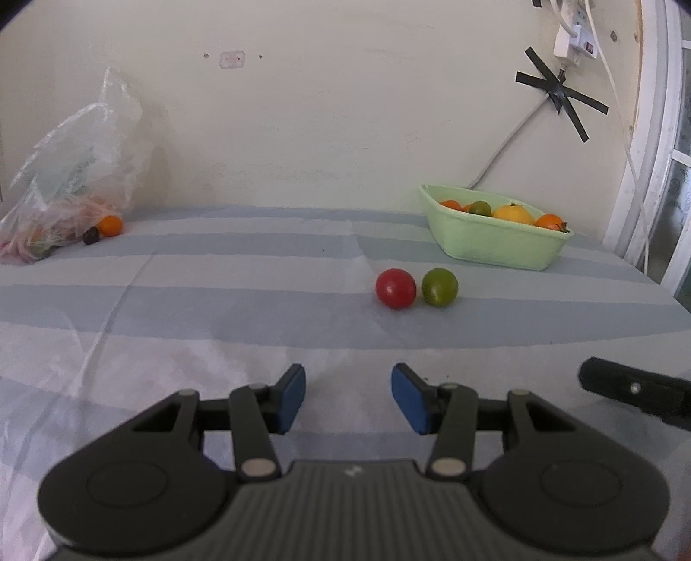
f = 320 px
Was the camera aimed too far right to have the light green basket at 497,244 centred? No
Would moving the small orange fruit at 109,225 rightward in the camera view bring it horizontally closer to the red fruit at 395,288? Yes
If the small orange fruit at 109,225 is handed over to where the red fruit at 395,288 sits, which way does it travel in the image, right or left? Right
